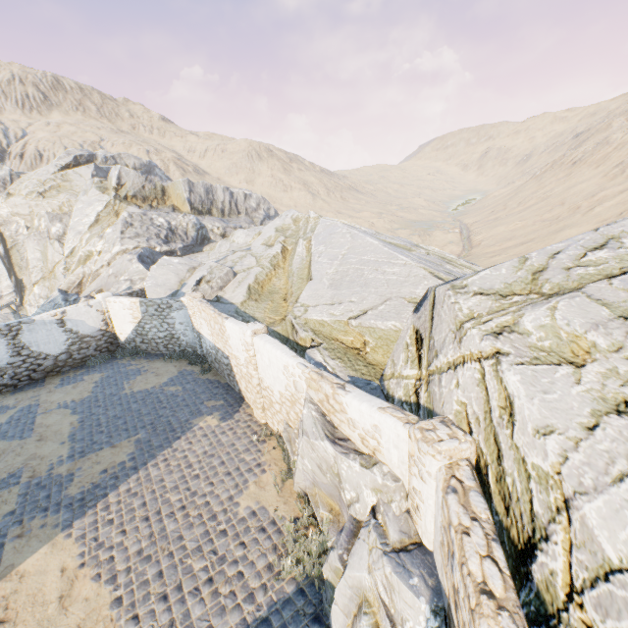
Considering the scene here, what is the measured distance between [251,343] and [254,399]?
2079 millimetres

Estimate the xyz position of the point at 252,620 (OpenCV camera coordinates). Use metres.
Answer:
(-1.03, 5.15, 5.28)

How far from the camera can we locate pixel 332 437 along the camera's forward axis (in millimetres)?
6398

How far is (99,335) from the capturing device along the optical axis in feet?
54.2

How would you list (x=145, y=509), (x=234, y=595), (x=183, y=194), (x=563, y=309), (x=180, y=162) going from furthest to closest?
(x=180, y=162)
(x=183, y=194)
(x=145, y=509)
(x=234, y=595)
(x=563, y=309)

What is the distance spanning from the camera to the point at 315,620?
520 cm

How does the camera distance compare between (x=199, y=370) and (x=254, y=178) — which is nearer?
(x=199, y=370)

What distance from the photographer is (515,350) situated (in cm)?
500

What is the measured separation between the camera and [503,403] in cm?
459

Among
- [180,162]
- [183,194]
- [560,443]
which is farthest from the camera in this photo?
[180,162]

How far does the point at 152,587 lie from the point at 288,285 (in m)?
12.1

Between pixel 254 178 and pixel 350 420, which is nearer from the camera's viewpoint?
pixel 350 420

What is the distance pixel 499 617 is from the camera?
2.69 m

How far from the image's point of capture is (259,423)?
1025 cm

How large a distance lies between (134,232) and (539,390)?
2898 centimetres

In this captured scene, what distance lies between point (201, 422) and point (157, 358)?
695 cm

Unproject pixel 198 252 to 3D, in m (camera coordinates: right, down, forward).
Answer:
(-11.00, -5.85, 29.95)

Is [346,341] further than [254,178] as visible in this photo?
No

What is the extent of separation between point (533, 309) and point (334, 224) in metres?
13.6

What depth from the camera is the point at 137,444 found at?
32.3 feet

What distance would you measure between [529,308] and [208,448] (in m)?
8.91

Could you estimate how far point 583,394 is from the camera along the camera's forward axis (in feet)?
13.9

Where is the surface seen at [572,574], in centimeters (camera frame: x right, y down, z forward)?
(261, 263, 317)
